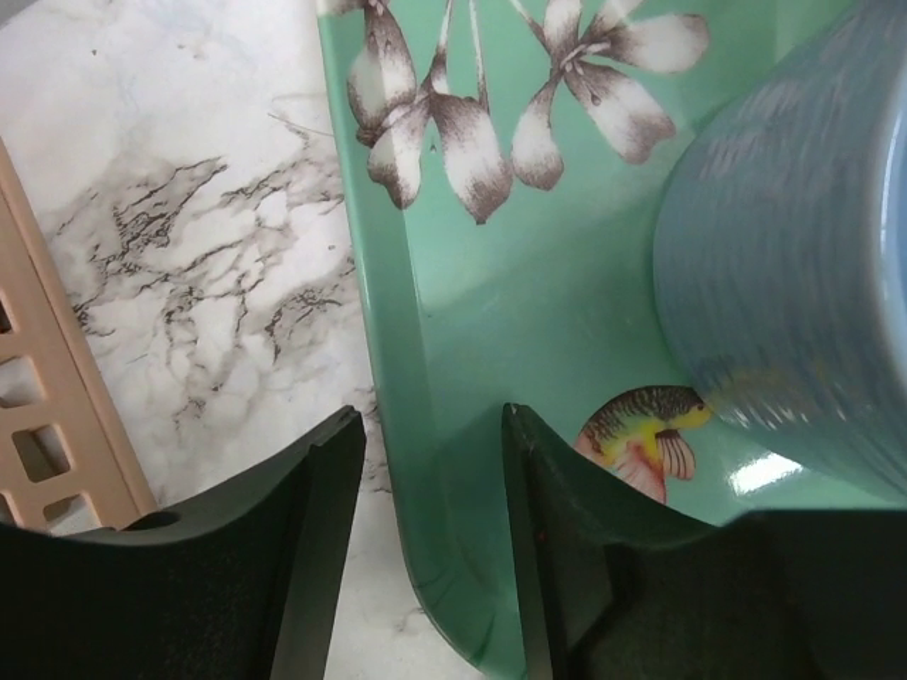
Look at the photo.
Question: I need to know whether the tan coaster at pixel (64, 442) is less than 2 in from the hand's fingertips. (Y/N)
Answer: N

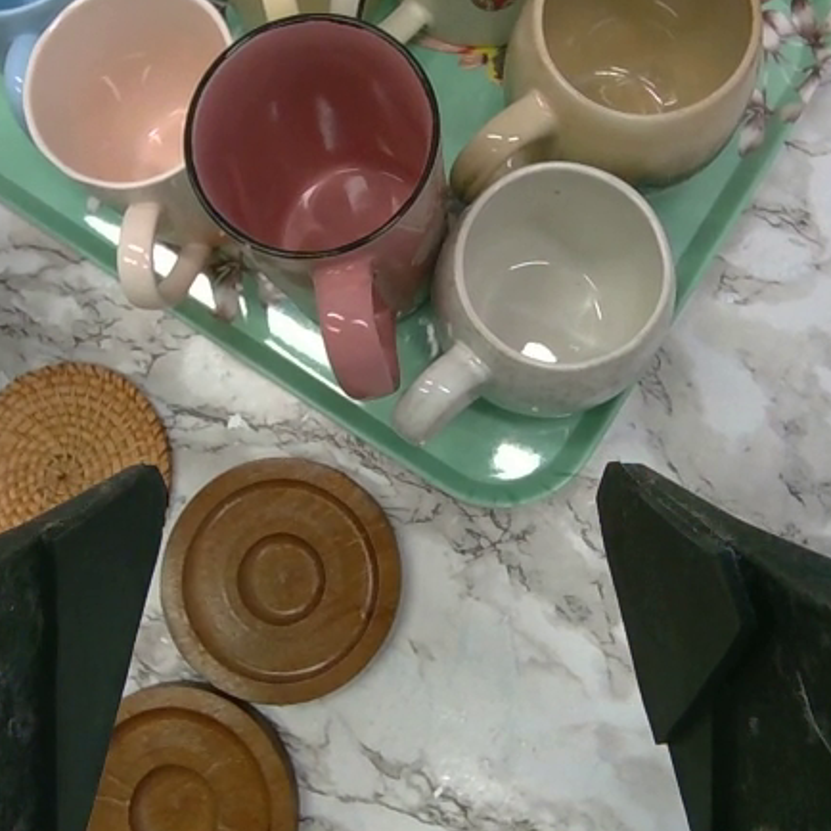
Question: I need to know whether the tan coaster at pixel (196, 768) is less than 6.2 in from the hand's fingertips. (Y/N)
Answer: N

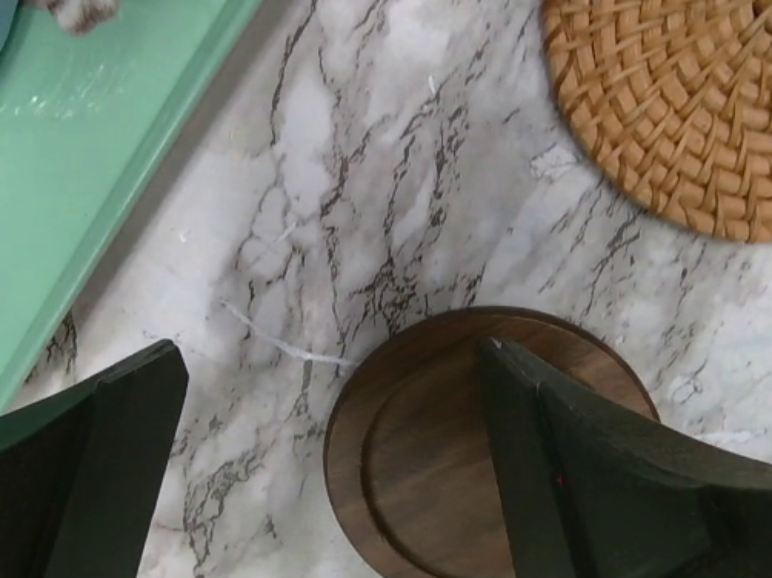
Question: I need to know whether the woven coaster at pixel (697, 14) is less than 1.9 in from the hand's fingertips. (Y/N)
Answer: N

